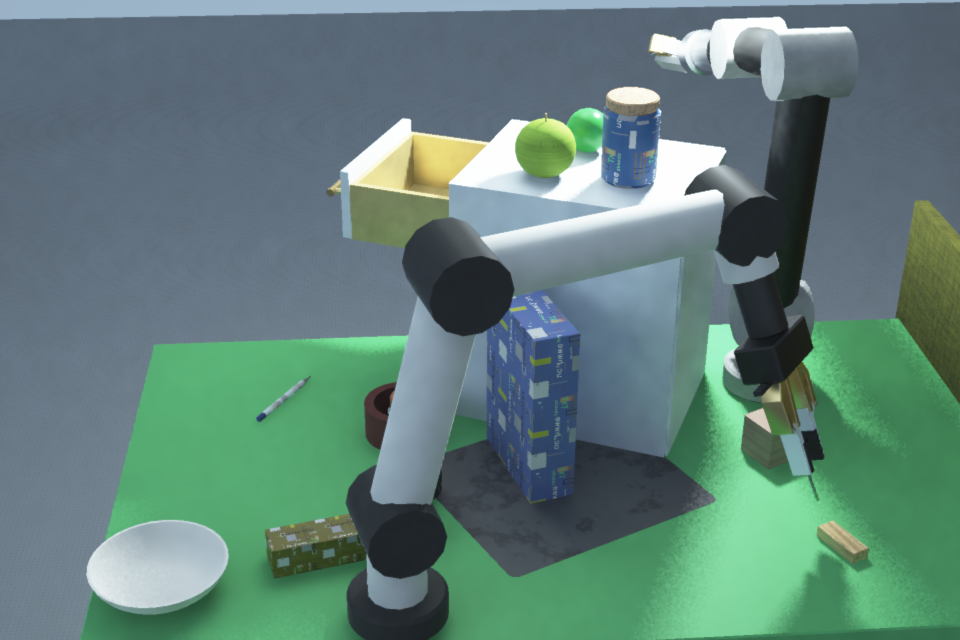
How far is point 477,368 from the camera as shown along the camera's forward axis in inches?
72.17

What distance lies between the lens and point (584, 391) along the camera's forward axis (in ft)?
5.874

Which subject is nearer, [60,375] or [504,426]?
[504,426]

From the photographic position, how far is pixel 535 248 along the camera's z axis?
1.367m

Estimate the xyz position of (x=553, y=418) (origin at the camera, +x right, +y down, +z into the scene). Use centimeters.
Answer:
(8.7, 11.7, 165.5)

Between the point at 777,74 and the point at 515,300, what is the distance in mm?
418

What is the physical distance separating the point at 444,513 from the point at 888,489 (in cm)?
55.4

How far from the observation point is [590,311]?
5.686 feet

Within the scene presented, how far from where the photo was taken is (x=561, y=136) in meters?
1.700

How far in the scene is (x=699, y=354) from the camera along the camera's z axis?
6.254 feet

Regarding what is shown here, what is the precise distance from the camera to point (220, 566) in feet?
5.122

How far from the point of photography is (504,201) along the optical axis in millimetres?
1705

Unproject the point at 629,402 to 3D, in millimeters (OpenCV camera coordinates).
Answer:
(190, 105, 1774)

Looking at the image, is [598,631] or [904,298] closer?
[598,631]

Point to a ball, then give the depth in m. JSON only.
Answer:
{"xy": [587, 129], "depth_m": 1.776}

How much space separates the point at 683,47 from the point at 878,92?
3122 millimetres

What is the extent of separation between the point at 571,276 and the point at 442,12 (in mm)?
4693

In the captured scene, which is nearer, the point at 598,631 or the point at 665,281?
the point at 598,631

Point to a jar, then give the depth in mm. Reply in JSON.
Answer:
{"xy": [630, 137], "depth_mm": 1672}
